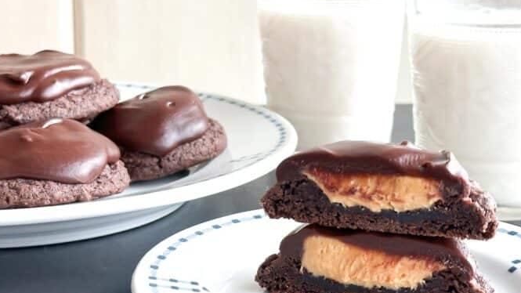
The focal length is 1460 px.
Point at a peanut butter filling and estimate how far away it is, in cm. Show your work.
Pixel: (364, 265)
Edge pixels: (303, 255), (443, 269)
Span in pixels = √((443 − 303)² + (269 − 255)²) = 141 px
True span ≈ 4.5 cm
Distance = focal length × true span ÷ span in pixels = 1460 × 4.5 ÷ 141 = 46.6 cm
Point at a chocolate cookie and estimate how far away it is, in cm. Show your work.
Pixel: (378, 272)
Edge pixels: (267, 260), (490, 288)
Span in pixels = √((490 − 267)² + (288 − 260)²) = 225 px
True span ≈ 7.1 cm
Distance = focal length × true span ÷ span in pixels = 1460 × 7.1 ÷ 225 = 46.1 cm
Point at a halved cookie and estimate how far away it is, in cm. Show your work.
Pixel: (381, 190)
Edge pixels: (277, 179), (493, 202)
Span in pixels = √((493 − 277)² + (202 − 179)²) = 217 px
True span ≈ 6.9 cm
Distance = focal length × true span ÷ span in pixels = 1460 × 6.9 ÷ 217 = 46.4 cm
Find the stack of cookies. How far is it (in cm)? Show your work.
Pixel: (380, 230)
Edge pixels: (262, 204), (490, 237)
Span in pixels = √((490 − 262)² + (237 − 204)²) = 230 px
True span ≈ 7.3 cm
Distance = focal length × true span ÷ span in pixels = 1460 × 7.3 ÷ 230 = 46.3 cm
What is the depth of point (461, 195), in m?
0.454
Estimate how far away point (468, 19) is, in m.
0.549
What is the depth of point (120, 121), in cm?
57.4
